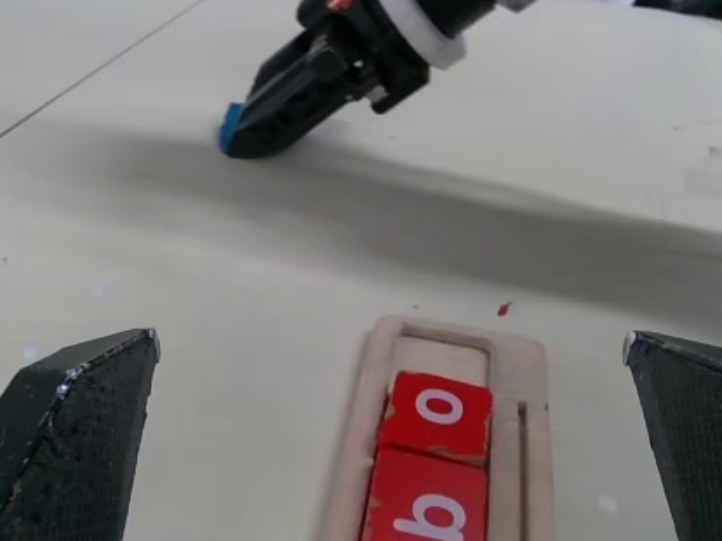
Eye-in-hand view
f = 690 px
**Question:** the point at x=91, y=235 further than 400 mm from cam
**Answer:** No

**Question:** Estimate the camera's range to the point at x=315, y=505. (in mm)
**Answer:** Approximately 192 mm.

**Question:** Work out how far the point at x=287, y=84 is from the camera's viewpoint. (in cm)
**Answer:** The point at x=287, y=84 sits about 32.1 cm away.

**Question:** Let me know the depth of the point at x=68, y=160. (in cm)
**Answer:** 32.2 cm or so.

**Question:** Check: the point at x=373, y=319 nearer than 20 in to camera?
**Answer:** Yes

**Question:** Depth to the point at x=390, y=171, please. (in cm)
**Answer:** Somewhere near 34.4 cm.

